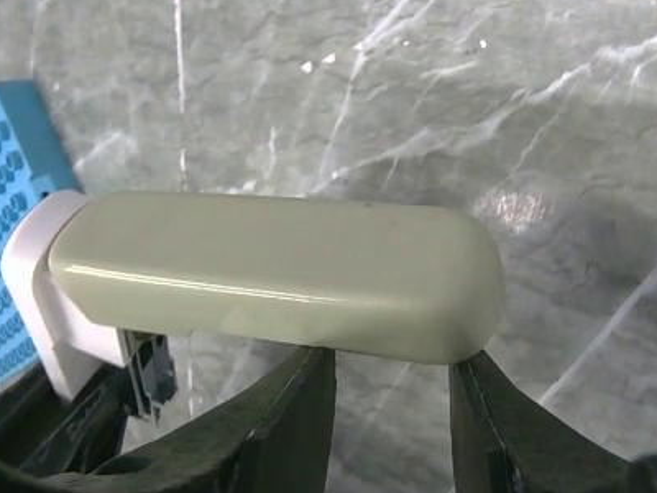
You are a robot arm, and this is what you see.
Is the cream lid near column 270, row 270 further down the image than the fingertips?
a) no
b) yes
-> a
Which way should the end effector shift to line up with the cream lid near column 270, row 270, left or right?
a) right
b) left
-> b
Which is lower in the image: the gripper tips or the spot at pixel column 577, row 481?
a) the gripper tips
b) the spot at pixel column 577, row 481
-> b
